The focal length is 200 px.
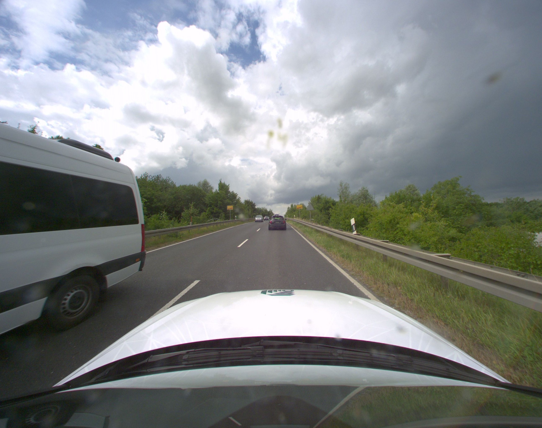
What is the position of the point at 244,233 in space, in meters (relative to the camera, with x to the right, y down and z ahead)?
(-2.45, 1.66, 16.38)

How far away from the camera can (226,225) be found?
25.7 m

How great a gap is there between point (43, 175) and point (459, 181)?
39305 mm

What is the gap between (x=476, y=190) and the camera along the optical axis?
23.0 metres

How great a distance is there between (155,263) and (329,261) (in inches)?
190

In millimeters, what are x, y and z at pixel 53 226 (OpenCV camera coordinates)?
(-2822, 174, 2583)

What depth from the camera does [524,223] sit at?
431cm

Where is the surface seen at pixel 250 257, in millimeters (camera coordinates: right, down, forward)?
(-864, 1575, 7301)

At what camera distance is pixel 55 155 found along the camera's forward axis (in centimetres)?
272

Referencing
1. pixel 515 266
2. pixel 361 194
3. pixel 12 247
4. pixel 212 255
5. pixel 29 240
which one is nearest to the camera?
pixel 12 247

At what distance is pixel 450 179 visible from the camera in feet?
98.1

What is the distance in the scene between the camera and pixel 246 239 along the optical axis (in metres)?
12.3

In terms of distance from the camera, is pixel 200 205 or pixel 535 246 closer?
pixel 535 246

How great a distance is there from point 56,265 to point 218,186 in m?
43.5

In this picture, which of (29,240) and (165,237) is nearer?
(29,240)

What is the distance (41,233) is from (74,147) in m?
1.32

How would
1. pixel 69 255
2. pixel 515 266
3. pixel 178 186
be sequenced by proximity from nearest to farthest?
pixel 69 255, pixel 515 266, pixel 178 186

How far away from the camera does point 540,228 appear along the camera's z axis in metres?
4.14

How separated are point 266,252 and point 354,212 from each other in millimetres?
7440

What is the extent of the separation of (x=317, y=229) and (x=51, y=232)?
539 inches

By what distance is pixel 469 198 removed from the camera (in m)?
22.7

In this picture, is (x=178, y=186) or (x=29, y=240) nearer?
(x=29, y=240)

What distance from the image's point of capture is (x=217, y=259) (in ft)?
22.4
